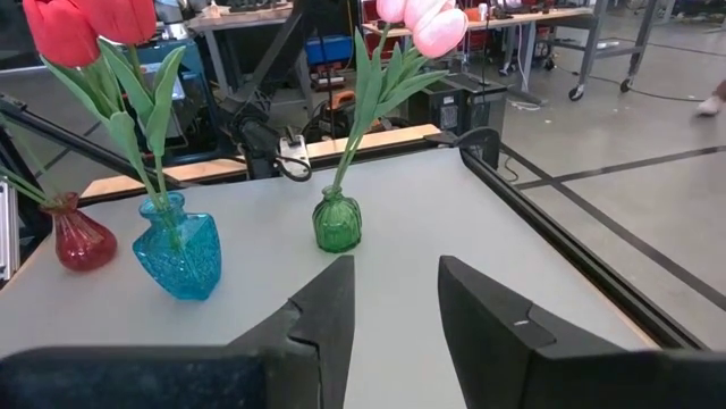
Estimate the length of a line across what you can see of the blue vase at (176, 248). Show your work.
Real span ≈ 12.6 cm
Opposite edges: (176, 192), (176, 298)
Apparent span = 298 - 192 = 106 px
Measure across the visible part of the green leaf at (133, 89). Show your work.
Real span ≈ 5.9 cm
Opposite edges: (106, 42), (149, 115)
Apparent span = √((149 - 106)² + (115 - 42)²) = 85 px
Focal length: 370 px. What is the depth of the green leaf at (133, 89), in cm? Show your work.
Distance = focal length · real span / apparent span = 370 · 5.9 / 85 = 25.7 cm
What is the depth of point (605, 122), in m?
2.932
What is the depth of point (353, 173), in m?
0.671
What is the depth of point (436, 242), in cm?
49.4
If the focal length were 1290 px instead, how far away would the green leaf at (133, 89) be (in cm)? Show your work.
Distance = focal length · real span / apparent span = 1290 · 5.9 / 85 = 89.5 cm
